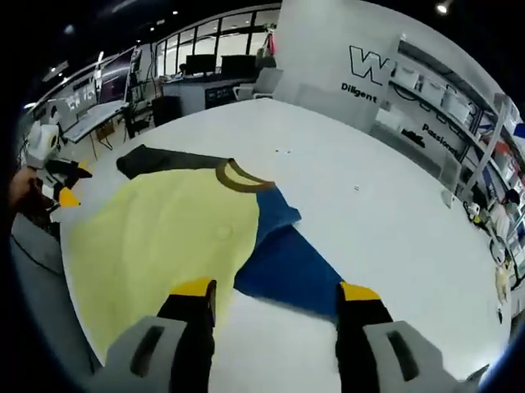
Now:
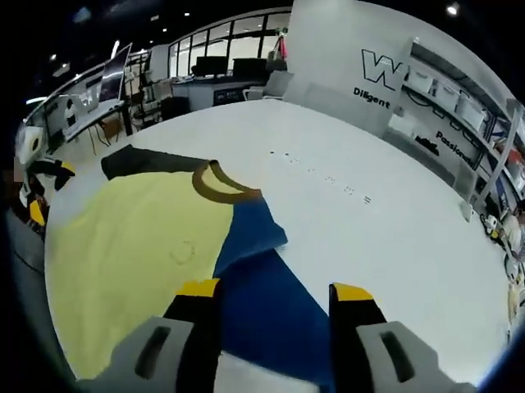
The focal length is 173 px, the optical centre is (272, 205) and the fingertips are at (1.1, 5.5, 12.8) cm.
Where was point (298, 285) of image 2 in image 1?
[313, 251]
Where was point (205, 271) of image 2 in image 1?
[244, 244]
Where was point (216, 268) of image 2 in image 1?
[256, 240]
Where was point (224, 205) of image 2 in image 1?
[248, 194]
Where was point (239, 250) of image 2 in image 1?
[267, 226]
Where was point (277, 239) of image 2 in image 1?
[293, 217]
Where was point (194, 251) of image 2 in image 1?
[233, 230]
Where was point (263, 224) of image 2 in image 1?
[281, 207]
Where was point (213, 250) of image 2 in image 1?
[248, 228]
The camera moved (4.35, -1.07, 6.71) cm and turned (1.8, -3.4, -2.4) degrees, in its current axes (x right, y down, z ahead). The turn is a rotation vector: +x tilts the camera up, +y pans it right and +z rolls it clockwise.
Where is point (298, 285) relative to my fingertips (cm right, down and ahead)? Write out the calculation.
Match in image 1: (313, 251)
Lens distortion: too large to triangulate
Estimated depth: about 17.2 cm
Right of the camera: about 2.8 cm
Down from the camera: about 8.7 cm
From the fingertips = (right, down, depth) - fingertips = (2.8, 8.7, 17.2) - (1.1, 5.5, 12.8) = (1.7, 3.2, 4.4) cm
If I closed now, would that point be between the fingertips? no
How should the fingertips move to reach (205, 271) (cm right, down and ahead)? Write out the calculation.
Match in image 1: (244, 244)
Lens distortion: too large to triangulate
Estimated depth: about 16.3 cm
Right of the camera: about -7.0 cm
Down from the camera: about 7.0 cm
From the fingertips = (right, down, depth) - fingertips = (-7.0, 7.0, 16.3) - (1.1, 5.5, 12.8) = (-8.1, 1.5, 3.5) cm
If I closed now, would that point be between the fingertips? no
